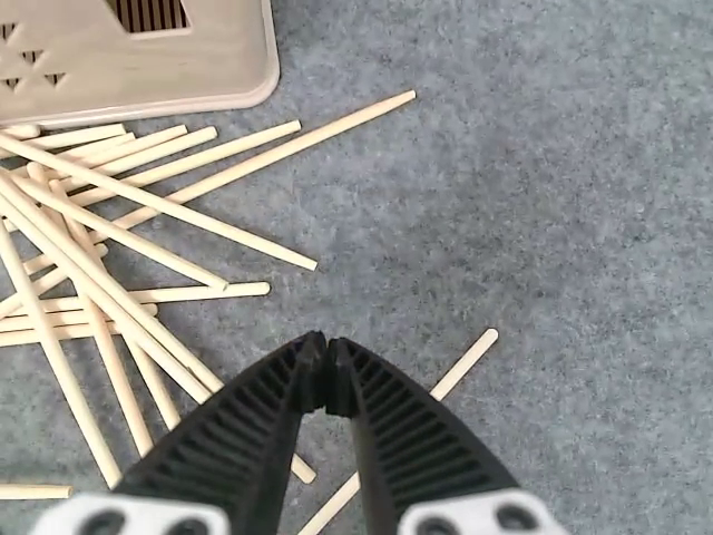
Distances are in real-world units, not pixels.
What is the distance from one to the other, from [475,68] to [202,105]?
5.10 inches

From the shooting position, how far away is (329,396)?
128 mm

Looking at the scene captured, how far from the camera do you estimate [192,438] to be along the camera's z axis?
0.09 meters

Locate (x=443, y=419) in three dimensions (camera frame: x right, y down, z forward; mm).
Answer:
(15, 30, 100)

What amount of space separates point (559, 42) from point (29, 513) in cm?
31.6

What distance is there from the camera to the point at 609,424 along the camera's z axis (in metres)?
0.23

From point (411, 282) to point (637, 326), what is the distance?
107 millimetres

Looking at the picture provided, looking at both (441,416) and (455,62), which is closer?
(441,416)

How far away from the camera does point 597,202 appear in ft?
0.79

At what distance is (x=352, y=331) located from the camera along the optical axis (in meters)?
0.22

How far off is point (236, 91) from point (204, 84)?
15 millimetres

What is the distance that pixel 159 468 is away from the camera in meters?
0.08

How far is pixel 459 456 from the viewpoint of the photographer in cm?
9.0

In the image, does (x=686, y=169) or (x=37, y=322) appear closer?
(x=37, y=322)

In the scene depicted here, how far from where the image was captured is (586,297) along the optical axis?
23.2 cm

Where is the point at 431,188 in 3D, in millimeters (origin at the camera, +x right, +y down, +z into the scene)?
(30, -37, 234)

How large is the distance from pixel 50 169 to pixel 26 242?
0.107 feet

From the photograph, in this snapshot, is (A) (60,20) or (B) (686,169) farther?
(B) (686,169)

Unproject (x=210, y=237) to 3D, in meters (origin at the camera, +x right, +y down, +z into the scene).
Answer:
(-0.069, -0.013, 0.222)

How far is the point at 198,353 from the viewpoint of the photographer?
21.4cm

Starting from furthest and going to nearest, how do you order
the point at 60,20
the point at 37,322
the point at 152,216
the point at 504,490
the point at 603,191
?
the point at 603,191 → the point at 152,216 → the point at 37,322 → the point at 60,20 → the point at 504,490

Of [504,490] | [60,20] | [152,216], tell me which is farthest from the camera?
[152,216]

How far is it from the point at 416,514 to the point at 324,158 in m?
0.18
